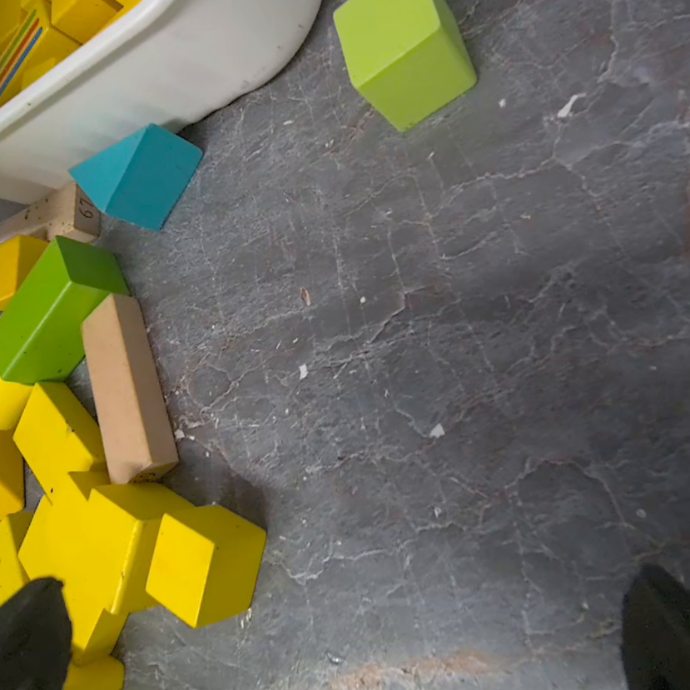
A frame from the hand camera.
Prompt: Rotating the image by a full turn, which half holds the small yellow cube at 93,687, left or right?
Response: left

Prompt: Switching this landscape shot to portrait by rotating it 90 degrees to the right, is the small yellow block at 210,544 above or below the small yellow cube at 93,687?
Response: below

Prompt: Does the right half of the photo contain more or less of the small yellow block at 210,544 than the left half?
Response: less

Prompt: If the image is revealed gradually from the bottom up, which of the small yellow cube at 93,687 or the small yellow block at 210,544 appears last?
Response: the small yellow block

